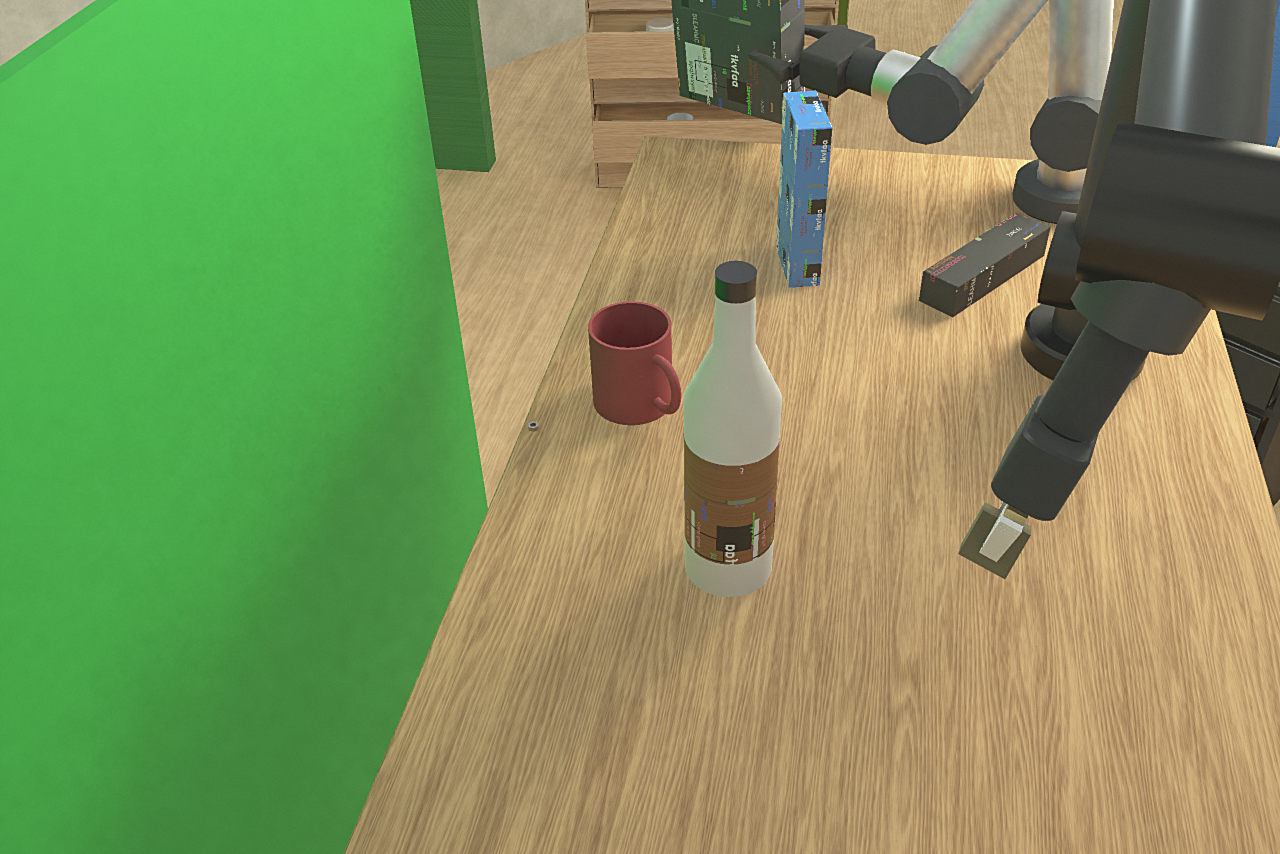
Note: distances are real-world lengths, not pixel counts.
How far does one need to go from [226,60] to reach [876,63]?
0.750m

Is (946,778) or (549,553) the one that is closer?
(946,778)

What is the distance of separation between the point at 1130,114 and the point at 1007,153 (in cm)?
265.2

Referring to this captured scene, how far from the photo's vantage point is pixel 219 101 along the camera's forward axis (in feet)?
3.882

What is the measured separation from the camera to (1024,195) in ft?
4.822

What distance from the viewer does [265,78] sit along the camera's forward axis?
1.267m

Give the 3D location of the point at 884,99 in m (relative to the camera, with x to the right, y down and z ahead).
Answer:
(0.297, -0.397, 1.452)

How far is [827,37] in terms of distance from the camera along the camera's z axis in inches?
59.28

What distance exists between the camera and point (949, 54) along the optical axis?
4.533 feet

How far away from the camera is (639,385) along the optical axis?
1162 mm

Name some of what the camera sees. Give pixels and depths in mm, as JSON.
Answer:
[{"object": "bottle", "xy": [731, 448], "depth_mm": 909}, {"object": "box", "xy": [803, 187], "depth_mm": 1291}]

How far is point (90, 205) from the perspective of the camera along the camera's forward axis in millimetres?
1003

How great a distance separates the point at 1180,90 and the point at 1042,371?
22.26 inches

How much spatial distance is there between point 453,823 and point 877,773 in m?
0.311

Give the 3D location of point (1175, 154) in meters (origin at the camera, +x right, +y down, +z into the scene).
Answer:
(0.294, -0.150, 0.657)

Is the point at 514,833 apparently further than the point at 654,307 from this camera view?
No

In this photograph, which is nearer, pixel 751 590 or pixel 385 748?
pixel 751 590

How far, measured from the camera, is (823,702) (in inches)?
36.63
